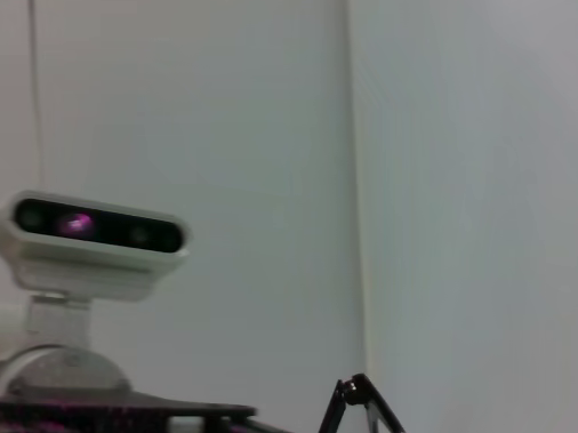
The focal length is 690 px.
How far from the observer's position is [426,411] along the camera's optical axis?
0.73m

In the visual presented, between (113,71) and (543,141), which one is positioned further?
(113,71)

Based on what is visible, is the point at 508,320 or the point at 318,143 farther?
the point at 318,143

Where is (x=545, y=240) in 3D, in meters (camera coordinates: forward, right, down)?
(0.589, 0.217, 0.021)

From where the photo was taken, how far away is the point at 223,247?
0.82 meters

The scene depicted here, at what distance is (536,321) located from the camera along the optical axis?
595 mm

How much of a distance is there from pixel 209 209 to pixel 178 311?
0.12 metres

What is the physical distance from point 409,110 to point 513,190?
188mm

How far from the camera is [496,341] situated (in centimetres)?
63.8

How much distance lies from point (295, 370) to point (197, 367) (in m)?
0.12

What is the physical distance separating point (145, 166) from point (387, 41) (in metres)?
0.31

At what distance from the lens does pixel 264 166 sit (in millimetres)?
838

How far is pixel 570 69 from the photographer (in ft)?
1.87

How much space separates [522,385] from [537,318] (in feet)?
0.21

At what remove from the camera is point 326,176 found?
0.86 metres

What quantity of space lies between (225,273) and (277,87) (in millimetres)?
235

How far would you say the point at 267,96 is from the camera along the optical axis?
0.84 metres

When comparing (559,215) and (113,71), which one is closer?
(559,215)

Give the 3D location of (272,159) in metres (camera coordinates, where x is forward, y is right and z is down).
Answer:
(0.842, -0.020, -0.069)

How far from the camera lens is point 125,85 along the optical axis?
785 millimetres

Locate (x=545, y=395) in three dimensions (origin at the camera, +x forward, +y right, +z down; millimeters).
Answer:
(583, 217, 152)
